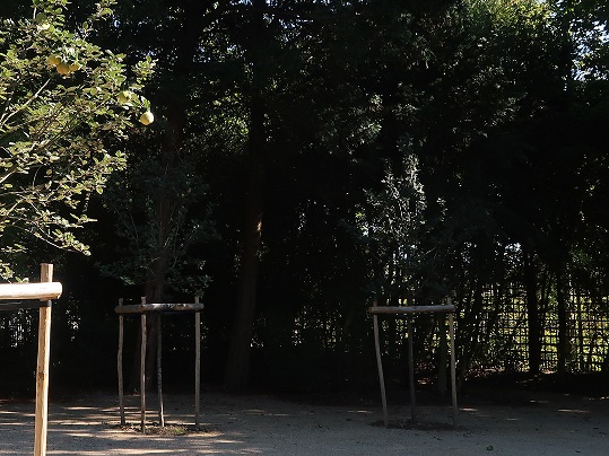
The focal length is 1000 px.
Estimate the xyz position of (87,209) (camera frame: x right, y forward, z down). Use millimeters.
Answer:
(-2837, 12817, -243)

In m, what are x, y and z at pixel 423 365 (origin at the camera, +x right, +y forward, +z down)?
(1.72, 15.07, 2.02)

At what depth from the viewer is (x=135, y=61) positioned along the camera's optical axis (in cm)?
1145

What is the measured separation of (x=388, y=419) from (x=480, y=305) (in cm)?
439

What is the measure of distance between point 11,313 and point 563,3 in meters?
9.27

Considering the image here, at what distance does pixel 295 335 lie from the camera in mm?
14618

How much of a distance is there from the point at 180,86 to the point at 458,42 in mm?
4143

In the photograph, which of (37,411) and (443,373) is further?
(443,373)

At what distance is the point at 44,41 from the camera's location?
16.8 feet

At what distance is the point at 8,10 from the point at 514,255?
778 cm

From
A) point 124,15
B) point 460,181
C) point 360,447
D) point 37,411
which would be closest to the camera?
point 37,411

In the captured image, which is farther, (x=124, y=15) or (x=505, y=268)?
(x=505, y=268)

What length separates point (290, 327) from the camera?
574 inches

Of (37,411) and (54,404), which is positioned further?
(54,404)

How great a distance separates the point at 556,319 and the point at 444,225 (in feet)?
13.8

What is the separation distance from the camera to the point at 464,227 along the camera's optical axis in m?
12.2

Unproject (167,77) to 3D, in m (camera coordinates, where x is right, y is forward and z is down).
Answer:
(-1.62, 11.67, -1.78)

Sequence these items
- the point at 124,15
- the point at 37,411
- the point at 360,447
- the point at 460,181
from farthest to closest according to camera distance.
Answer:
the point at 460,181
the point at 124,15
the point at 360,447
the point at 37,411

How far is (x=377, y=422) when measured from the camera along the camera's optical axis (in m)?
11.1

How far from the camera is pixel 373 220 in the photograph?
11.6 metres

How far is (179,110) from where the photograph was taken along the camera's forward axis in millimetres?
12525

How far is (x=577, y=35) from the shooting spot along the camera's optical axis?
14.7 metres

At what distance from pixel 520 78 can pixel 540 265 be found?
2904 millimetres
